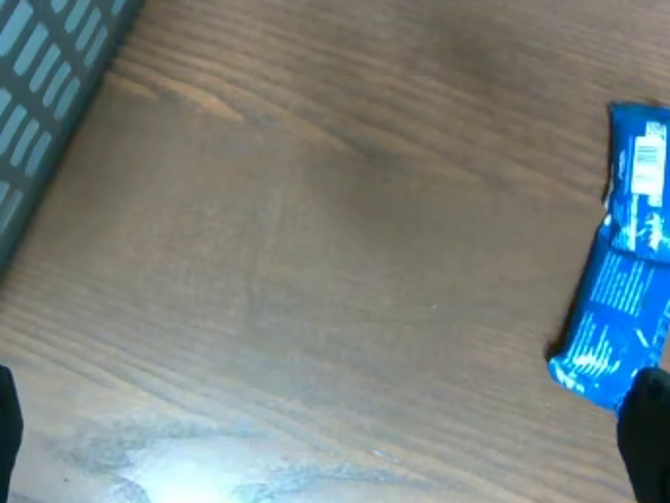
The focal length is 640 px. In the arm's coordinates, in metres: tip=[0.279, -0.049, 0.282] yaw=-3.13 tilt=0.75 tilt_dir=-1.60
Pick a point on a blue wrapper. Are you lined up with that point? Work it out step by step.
Blue wrapper: at (637, 262)
Spot straight below the gripper: (295, 376)
Offset right in the picture ~ 0.202 m
Offset up in the picture ~ 0.066 m
Picture right, in the arm's axes = (cos(yaw), sin(yaw)) = (cos(-3.13), sin(-3.13)) = (-1.000, -0.012)
Picture up, in the arm's axes = (-sin(yaw), cos(yaw)) = (0.012, -1.000)
Move = offset right * picture right + offset up * picture up = 0.202 * (-1.000, -0.012) + 0.066 * (0.012, -1.000) = (-0.201, -0.068) m
New position = tip + move = (0.279, -0.049) + (-0.201, -0.068) = (0.078, -0.117) m
Length of the move = sqrt((-0.201)**2 + (-0.068)**2) = 0.212 m
Lined up (within 0.02 m)? 0.212 >= 0.02, so no
